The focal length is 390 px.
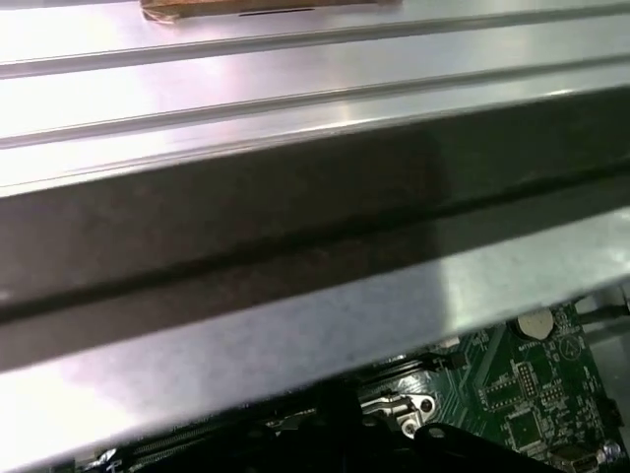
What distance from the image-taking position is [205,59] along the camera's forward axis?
21.3 centimetres

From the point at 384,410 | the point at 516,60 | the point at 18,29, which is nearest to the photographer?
the point at 384,410

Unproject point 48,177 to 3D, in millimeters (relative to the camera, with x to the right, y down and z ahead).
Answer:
(-127, -31, 185)

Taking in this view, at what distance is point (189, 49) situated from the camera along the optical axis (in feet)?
0.697

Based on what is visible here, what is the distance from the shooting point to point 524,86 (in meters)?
0.243

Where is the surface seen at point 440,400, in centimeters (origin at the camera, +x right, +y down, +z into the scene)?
(6.0, 7.5, 18.3)

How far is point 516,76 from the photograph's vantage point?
0.799 feet

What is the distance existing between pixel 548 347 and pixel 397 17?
8.25 inches

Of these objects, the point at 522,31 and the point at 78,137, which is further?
the point at 522,31

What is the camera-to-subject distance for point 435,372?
185 millimetres

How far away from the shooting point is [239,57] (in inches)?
8.54

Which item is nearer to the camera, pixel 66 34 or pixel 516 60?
pixel 66 34

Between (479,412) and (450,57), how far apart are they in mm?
203

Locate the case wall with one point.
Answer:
[295,226]

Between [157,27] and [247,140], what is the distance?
82 mm

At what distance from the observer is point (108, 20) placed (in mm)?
208

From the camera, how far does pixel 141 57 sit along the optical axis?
20.6 centimetres

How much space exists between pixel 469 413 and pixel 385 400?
0.142ft
